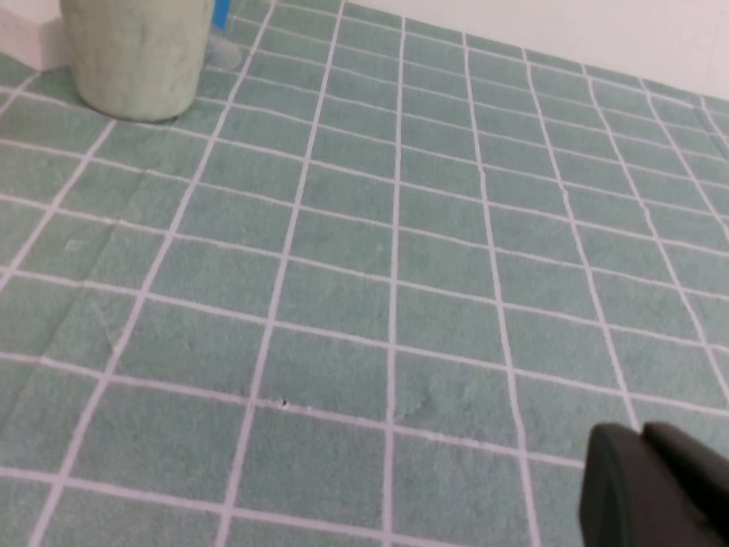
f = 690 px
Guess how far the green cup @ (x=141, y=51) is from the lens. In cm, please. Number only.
32.1
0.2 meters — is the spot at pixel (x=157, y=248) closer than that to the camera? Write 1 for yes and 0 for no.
0
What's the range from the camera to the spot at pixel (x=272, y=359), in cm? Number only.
25.2
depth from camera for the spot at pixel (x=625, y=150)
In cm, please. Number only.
45.9
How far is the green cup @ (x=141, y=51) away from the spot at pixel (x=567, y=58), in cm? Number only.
37.2
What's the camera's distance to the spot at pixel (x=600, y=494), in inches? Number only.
4.1
